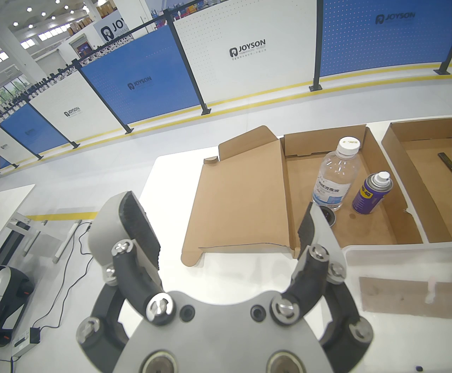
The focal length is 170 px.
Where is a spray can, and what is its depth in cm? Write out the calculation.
Location: (377, 185)
Edge pixels: (363, 184), (382, 200)
Apparent size = √((382 - 363)² + (200 - 184)²) = 25 px
True size ≈ 4.4 cm
Depth = focal length · true size / apparent size = 170 · 4.4 / 25 = 29.9 cm
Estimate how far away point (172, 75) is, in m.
2.17
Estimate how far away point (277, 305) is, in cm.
6.0
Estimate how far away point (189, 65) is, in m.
2.04
